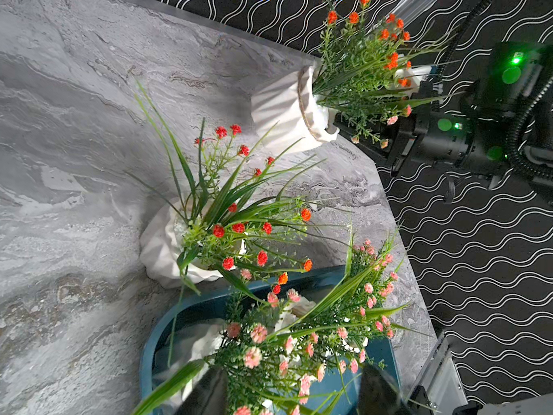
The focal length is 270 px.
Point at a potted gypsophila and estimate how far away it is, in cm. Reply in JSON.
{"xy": [361, 83], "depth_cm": 29.5}
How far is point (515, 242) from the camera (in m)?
0.580
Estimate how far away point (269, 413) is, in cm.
15.6
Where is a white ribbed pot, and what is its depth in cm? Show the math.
Pixel: (288, 115)
Edge pixels: (256, 129), (317, 104)
Apparent size = √((317 - 256)² + (129 - 104)²) = 66 px
Actual size ≈ 8.3 cm
Depth = focal length × actual size / apparent size = 270 × 8.3 / 66 = 34.0 cm
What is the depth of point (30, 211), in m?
0.237
